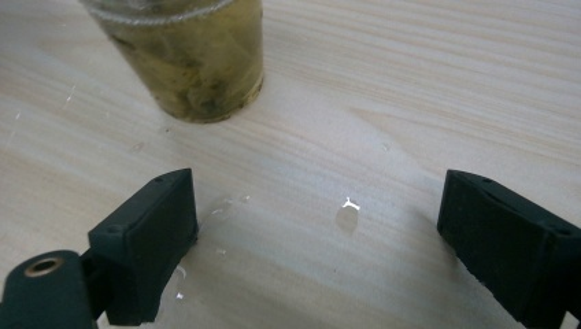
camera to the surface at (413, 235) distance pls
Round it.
About 4 inches.
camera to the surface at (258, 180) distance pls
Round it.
About 4 inches.
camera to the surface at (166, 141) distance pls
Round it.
About 5 inches.
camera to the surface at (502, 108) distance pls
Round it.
About 5 inches.
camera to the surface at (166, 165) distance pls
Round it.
About 4 inches.
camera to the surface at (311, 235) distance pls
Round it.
About 4 inches.
